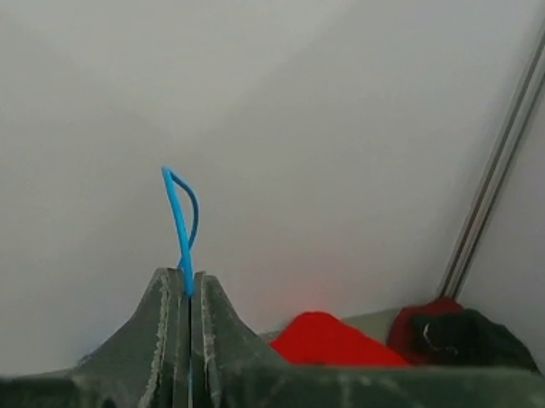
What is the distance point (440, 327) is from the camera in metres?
0.94

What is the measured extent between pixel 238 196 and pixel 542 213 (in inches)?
19.61

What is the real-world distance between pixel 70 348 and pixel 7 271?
184 mm

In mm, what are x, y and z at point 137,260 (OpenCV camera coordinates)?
(-204, 85, 826)

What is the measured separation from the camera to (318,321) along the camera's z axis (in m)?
1.01

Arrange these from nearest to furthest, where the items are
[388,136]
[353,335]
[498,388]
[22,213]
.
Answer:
1. [498,388]
2. [22,213]
3. [388,136]
4. [353,335]

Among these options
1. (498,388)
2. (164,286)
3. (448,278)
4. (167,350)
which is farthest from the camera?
(448,278)

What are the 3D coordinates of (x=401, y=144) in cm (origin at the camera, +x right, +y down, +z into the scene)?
(20.1, -9.4, 92.5)

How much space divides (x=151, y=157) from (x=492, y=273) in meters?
0.67

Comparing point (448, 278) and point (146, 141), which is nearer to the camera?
point (146, 141)

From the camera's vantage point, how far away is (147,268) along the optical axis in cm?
84.2

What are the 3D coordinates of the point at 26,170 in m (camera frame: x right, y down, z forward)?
(-0.315, -0.043, 0.684)

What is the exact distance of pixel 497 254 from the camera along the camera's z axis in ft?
3.44

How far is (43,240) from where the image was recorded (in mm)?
744

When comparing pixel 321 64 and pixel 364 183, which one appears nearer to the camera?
pixel 321 64

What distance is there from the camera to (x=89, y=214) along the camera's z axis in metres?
0.75

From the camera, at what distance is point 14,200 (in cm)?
69.7

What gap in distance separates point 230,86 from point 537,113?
0.52 metres

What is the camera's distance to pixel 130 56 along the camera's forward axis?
670mm

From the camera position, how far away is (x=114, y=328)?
2.868ft

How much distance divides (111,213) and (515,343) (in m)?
0.64

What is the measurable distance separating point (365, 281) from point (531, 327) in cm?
27.9

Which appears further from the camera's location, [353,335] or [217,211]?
[353,335]
